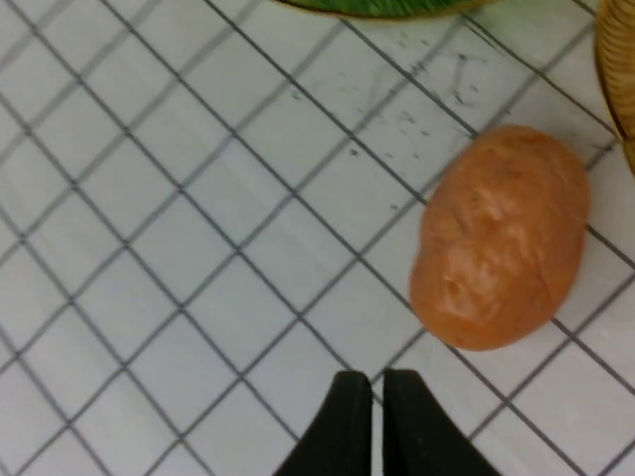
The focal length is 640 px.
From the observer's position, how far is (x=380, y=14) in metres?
0.297

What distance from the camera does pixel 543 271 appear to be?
9.23 inches

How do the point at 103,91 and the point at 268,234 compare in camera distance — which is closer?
the point at 268,234

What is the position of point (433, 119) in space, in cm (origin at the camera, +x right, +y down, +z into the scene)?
(5.6, -5.8, 31.1)

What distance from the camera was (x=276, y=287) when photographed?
0.314 meters

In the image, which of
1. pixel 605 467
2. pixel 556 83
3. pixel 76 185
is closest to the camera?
pixel 605 467

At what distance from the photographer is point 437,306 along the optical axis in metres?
0.245

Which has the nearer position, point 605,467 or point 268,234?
point 605,467

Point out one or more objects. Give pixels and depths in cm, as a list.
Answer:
- orange-brown potato [502,237]: 23.3 cm

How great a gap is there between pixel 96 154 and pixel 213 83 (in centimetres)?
7.5

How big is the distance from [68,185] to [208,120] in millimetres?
86

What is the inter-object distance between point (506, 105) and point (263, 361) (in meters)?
0.168

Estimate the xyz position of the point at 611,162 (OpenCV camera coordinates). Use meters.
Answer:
(0.132, -0.034, 0.283)

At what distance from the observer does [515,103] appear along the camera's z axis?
30.1 centimetres

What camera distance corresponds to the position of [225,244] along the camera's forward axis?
326 mm

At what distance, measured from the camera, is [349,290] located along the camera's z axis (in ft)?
0.997

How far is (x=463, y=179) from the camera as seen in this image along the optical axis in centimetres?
24.7

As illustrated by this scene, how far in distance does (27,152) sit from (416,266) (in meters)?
0.237
